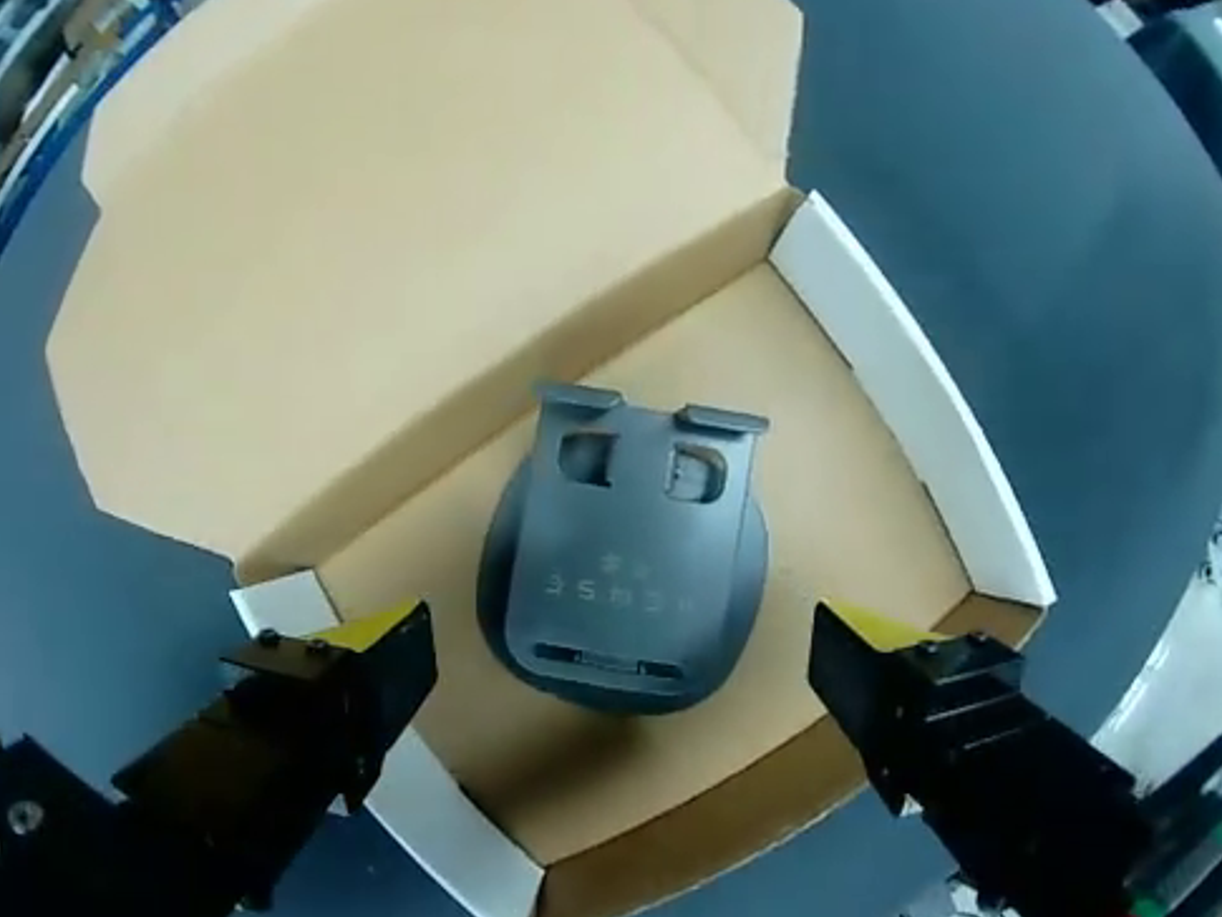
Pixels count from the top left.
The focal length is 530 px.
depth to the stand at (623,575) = 14.5 cm
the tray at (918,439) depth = 15.3 cm
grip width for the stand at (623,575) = 8.7 cm
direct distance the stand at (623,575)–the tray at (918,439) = 10.3 cm
